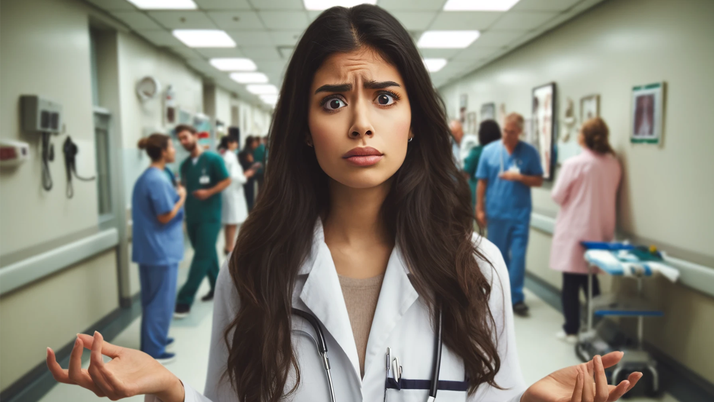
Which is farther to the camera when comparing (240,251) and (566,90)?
(566,90)

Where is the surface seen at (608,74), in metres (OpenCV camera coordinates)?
(2.02, -1.01, 3.77)

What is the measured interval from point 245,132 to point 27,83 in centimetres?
1024

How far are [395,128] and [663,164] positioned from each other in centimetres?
292

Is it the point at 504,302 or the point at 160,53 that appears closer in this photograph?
the point at 504,302

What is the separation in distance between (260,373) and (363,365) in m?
0.19

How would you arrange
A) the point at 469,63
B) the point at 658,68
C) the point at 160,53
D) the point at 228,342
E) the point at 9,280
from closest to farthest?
the point at 228,342 → the point at 9,280 → the point at 658,68 → the point at 160,53 → the point at 469,63

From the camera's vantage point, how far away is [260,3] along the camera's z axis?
404 cm

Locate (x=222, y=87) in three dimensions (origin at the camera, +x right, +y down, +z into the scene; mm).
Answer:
(-2768, -2344, 9688)

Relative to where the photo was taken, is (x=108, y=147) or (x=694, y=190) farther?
(x=108, y=147)

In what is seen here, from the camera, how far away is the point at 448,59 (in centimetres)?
680

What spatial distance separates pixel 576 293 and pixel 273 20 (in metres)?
3.63

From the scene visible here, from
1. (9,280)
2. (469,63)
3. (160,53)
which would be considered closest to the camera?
(9,280)

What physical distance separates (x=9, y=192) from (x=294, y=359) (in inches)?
104

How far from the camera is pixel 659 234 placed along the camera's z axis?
123 inches

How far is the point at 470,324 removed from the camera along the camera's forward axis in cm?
90

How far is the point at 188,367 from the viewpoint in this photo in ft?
9.86

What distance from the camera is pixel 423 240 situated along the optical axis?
0.96 metres

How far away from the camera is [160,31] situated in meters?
4.81

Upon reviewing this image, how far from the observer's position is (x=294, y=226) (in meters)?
0.97

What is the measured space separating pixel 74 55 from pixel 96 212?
1.23 meters

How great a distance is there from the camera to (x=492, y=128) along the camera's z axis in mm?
4191

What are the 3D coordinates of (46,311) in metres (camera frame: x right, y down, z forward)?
(-2.00, 0.71, 3.02)
